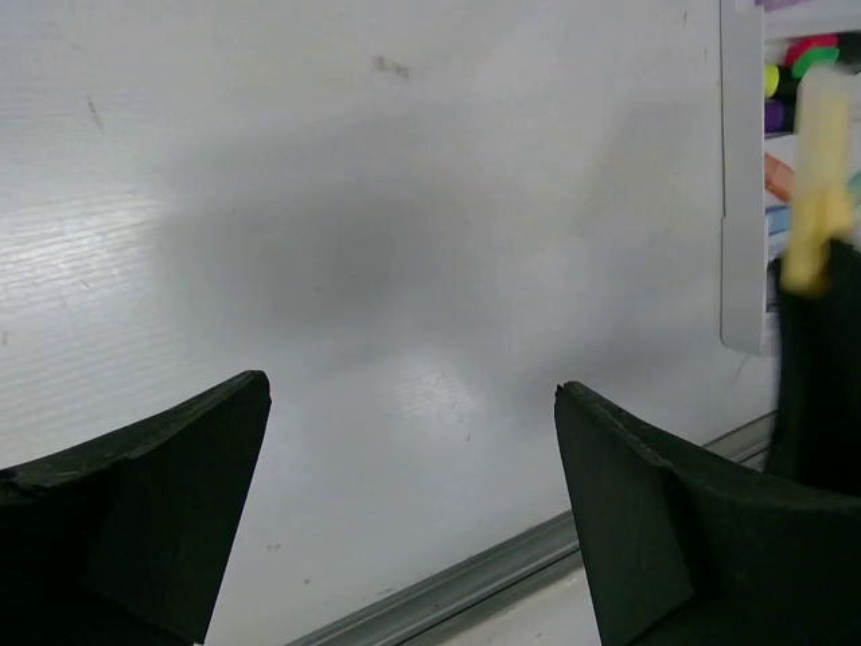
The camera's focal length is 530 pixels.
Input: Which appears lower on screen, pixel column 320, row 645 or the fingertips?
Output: pixel column 320, row 645
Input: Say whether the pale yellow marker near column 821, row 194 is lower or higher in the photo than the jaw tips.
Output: higher
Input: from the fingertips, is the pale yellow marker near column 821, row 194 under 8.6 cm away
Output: no
